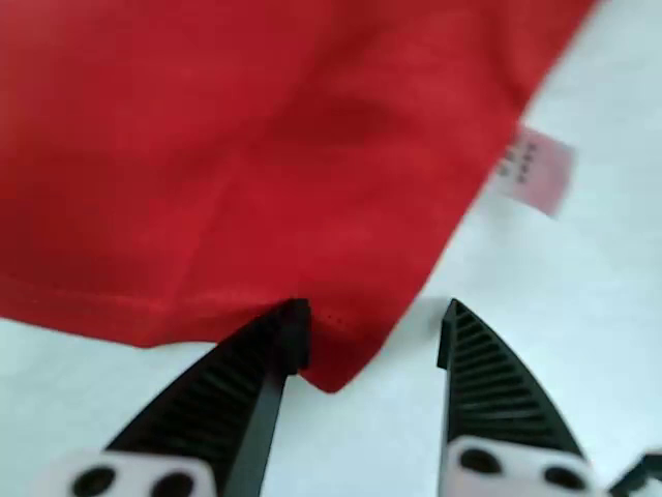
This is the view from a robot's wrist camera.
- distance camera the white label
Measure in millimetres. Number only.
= 112
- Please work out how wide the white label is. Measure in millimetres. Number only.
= 18
